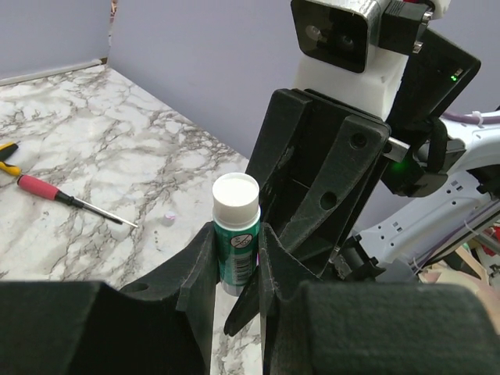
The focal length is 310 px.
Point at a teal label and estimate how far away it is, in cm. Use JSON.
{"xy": [237, 245], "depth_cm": 12.7}
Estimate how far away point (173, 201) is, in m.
0.603
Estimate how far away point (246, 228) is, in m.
0.120
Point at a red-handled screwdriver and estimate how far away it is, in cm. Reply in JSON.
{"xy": [30, 183], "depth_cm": 46.5}
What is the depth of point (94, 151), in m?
0.598
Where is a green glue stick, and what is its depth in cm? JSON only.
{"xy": [235, 191], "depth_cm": 11.5}
